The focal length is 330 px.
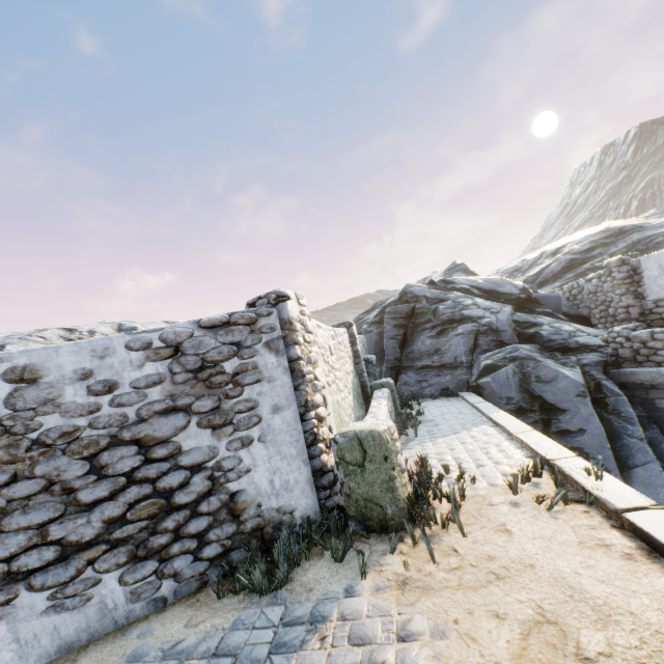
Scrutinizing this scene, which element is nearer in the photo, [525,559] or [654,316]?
[525,559]

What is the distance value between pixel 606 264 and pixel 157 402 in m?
12.8

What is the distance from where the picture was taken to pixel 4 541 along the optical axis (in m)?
3.08

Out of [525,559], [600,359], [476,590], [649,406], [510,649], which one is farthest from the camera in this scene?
[600,359]

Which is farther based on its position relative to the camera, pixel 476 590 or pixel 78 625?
pixel 78 625

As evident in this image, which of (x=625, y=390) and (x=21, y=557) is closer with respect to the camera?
(x=21, y=557)

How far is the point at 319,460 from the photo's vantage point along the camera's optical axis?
4.31 m

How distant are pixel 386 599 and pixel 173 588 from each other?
2.29 m

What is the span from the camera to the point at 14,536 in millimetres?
3109

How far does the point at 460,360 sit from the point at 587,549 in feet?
29.4

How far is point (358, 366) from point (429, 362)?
12.2 feet

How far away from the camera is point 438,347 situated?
40.9ft

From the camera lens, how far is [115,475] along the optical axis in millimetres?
3498

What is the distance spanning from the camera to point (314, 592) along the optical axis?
314 cm

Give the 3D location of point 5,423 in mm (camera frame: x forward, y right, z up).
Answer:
(3230, -3175, -893)

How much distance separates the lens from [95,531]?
335cm

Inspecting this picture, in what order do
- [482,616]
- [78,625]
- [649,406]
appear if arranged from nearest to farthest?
[482,616] < [78,625] < [649,406]

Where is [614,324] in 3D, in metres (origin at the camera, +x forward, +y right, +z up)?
(10.84, 9.23, 0.25)

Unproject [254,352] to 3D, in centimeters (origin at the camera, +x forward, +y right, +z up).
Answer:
(428, -100, -26)

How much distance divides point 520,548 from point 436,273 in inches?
839

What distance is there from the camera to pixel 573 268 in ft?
61.3

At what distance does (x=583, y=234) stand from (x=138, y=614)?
28380 millimetres

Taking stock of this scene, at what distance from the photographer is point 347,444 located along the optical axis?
4.08 m
